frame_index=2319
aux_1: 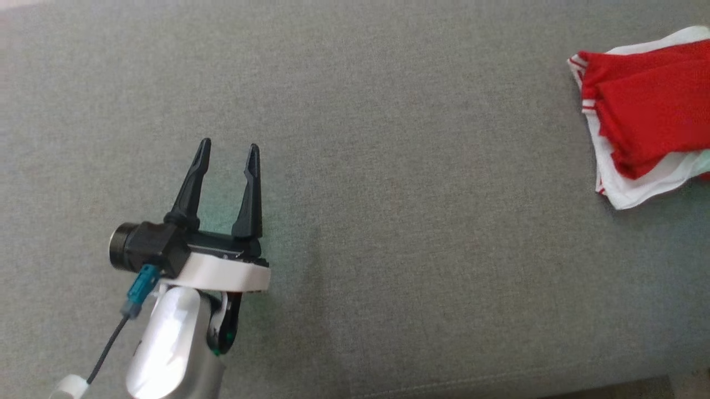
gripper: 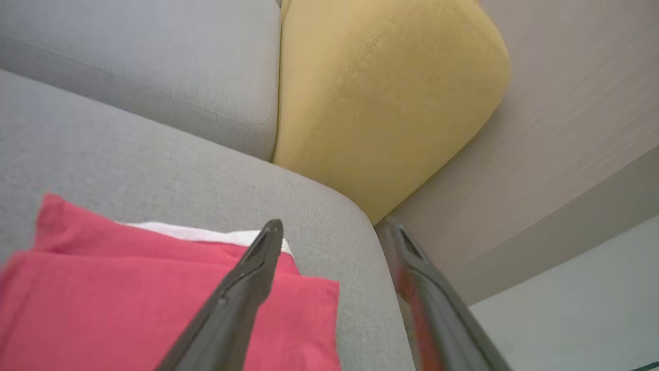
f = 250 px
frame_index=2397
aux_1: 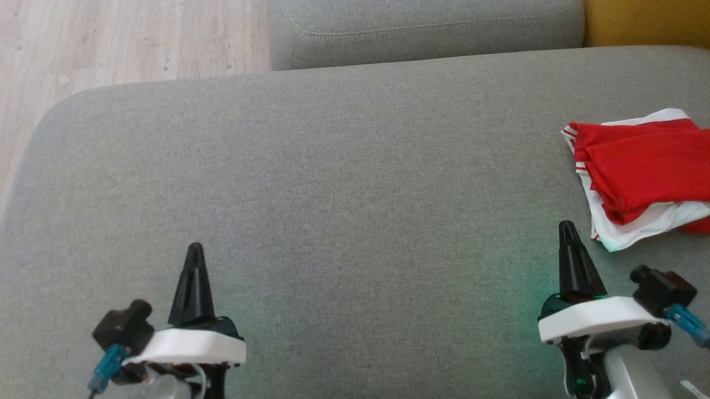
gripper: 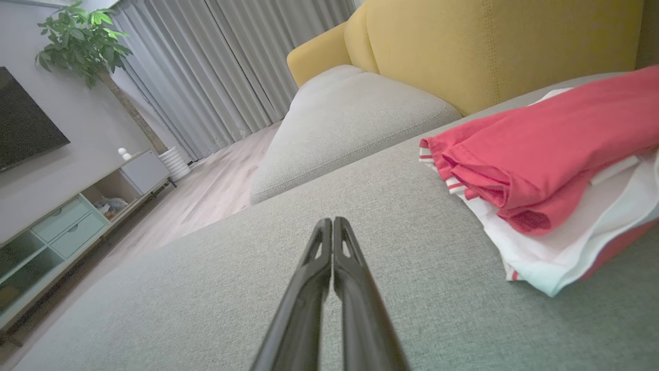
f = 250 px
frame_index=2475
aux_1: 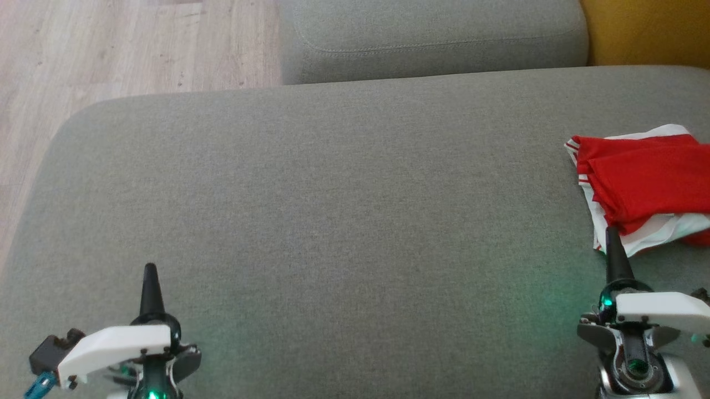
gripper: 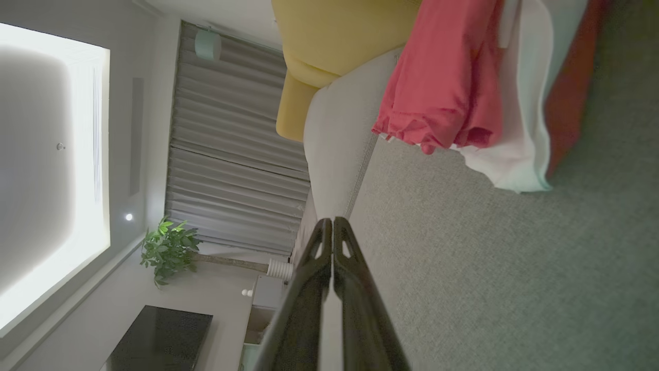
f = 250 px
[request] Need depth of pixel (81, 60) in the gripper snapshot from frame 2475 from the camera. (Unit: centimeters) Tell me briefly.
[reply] I'd say 220.3 centimeters.
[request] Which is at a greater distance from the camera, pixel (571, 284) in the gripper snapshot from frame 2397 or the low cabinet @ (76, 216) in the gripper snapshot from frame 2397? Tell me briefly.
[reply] The low cabinet @ (76, 216) in the gripper snapshot from frame 2397 is farther.
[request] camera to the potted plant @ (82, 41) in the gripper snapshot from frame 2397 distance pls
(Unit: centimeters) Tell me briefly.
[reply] 226.6 centimeters, roughly.
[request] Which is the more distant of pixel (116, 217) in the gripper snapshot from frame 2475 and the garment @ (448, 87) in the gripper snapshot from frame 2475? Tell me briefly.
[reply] The more distant is pixel (116, 217) in the gripper snapshot from frame 2475.
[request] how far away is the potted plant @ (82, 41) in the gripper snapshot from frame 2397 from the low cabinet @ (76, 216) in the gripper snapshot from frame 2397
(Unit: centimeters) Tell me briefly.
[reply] Straight line: 179.2 centimeters.
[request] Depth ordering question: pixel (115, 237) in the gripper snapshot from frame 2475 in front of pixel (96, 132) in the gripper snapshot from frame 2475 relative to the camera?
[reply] no
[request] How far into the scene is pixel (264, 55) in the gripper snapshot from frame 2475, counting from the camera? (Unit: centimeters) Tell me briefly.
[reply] Depth: 322.1 centimeters.
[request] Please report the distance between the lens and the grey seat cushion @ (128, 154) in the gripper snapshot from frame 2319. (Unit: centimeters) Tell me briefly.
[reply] 26.7 centimeters.
